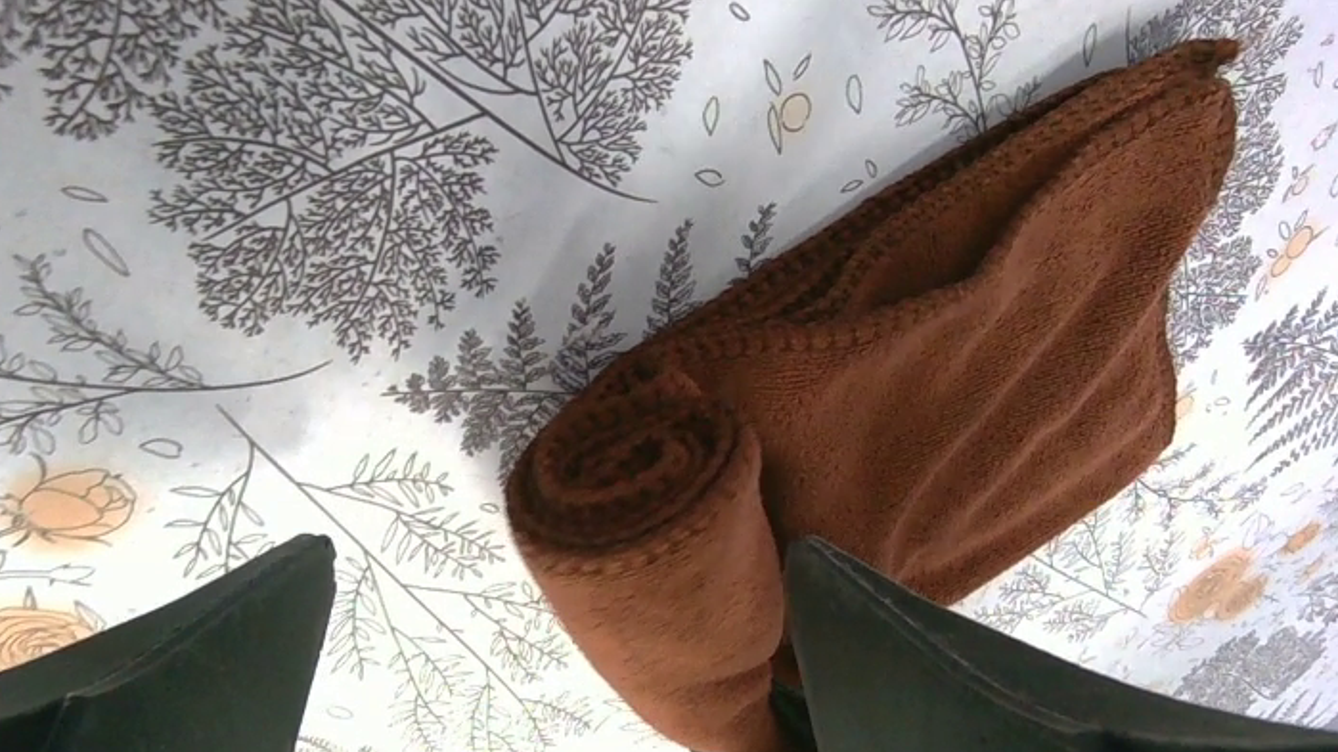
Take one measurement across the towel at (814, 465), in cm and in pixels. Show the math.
Real size ≈ 19.7 cm
Opposite edges: (580, 648), (1235, 140)
Size in pixels = √((1235 - 580)² + (648 - 140)²) = 829 px
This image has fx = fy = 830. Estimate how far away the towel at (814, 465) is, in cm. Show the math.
Distance = focal length · real size / size in pixels = 830 · 19.7 / 829 = 19.7 cm
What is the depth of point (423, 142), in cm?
14.3
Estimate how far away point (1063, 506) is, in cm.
26.2
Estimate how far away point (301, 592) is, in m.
0.13
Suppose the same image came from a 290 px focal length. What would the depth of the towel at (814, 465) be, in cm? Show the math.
Distance = focal length · real size / size in pixels = 290 · 19.7 / 829 = 6.9 cm
